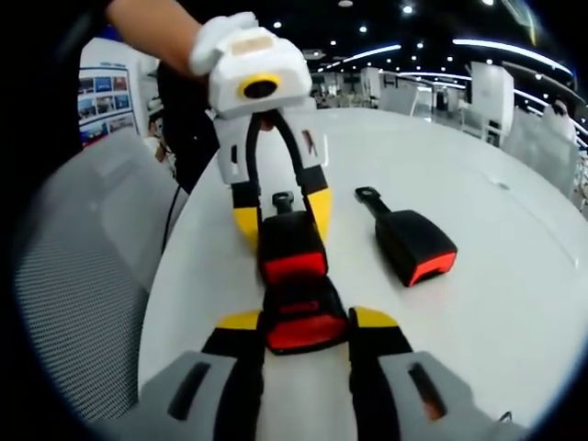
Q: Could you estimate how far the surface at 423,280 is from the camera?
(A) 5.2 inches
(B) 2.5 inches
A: A
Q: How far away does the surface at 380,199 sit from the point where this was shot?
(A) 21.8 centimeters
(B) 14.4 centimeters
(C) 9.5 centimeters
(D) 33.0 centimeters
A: A
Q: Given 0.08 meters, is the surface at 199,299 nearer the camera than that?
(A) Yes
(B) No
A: B
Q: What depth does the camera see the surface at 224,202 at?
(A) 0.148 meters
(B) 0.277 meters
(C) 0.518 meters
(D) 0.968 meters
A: B
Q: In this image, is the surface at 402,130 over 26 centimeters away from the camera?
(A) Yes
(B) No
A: A
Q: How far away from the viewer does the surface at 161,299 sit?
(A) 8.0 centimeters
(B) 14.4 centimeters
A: B
